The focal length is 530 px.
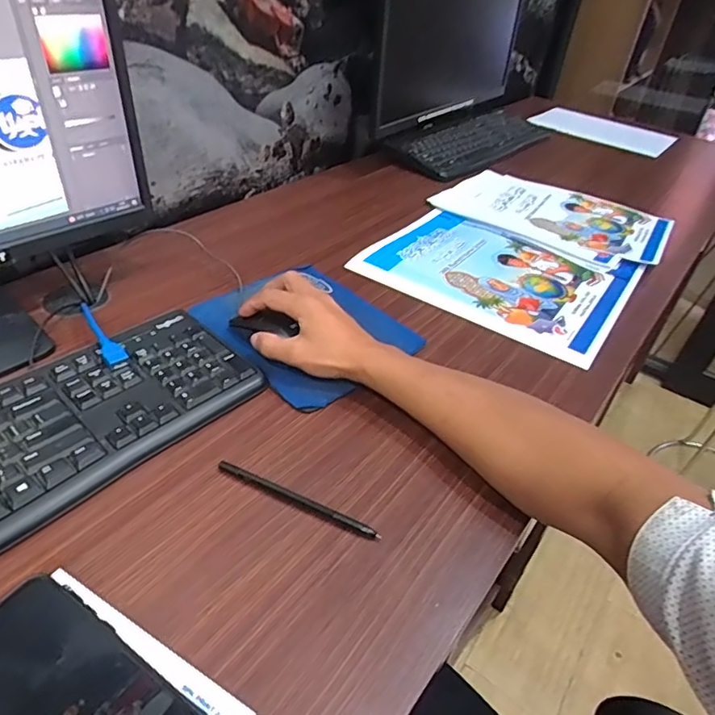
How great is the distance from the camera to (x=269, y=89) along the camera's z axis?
82.2cm

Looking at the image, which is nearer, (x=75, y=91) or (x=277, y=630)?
(x=277, y=630)

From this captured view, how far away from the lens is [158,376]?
1.576 feet

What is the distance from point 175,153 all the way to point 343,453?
528 millimetres

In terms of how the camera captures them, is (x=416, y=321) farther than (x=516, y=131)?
No

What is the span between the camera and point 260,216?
82.9cm

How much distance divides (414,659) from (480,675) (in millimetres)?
865

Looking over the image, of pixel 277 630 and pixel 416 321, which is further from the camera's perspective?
pixel 416 321

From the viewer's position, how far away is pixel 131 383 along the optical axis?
47.1cm

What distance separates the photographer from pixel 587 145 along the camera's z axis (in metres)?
1.38

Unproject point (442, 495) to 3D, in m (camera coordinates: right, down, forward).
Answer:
(0.069, 0.112, 0.429)

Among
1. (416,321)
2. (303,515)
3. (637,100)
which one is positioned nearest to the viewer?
(303,515)

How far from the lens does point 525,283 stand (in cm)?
70.2

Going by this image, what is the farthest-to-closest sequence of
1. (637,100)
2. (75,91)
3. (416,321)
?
(637,100) → (416,321) → (75,91)

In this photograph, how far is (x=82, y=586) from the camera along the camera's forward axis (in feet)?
1.13

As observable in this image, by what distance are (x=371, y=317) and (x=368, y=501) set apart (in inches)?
10.24

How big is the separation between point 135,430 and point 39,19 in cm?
35.4

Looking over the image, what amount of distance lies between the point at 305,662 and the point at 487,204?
30.78 inches

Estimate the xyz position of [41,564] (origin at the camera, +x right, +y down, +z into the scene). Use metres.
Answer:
(-0.210, 0.137, 0.351)

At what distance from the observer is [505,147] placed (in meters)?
1.13

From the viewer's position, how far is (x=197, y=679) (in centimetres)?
30.8

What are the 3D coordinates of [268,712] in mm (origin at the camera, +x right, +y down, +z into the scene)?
(-50, 201, 300)

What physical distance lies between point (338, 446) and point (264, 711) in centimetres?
20.5
